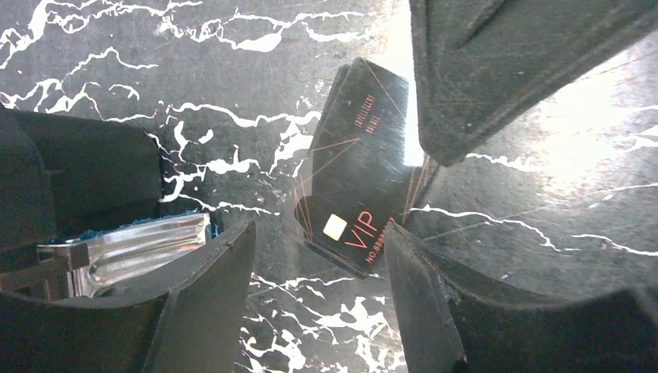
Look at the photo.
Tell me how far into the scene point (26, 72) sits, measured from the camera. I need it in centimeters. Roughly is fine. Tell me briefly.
In camera coordinates, point (26, 72) has a depth of 25 centimeters.
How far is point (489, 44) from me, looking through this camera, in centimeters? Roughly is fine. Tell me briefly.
Seen from the camera, point (489, 44) lies at a depth of 8 centimeters.
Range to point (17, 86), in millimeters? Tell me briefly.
The z-distance from the camera to point (17, 86) is 260 millimeters.
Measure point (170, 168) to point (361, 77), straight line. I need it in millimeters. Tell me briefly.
Measured point to point, point (170, 168) and point (361, 77) are 137 millimeters apart.
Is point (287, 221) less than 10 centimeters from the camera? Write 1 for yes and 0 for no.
0
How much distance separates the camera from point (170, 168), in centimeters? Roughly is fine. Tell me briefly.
Along the camera's viewing axis, point (170, 168) is 22 centimeters out.
